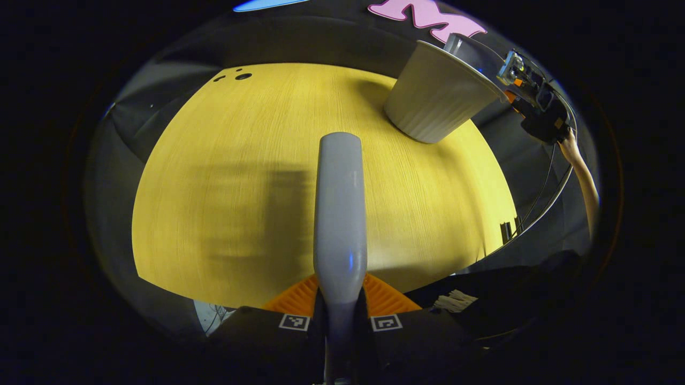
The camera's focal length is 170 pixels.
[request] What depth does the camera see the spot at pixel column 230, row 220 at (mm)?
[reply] Maybe 197 mm.
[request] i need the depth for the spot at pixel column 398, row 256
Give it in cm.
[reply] About 23.8 cm.
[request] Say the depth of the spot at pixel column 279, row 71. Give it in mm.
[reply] It's 363 mm away.
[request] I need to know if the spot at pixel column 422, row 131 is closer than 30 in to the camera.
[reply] Yes.
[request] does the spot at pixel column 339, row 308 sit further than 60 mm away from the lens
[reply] Yes.
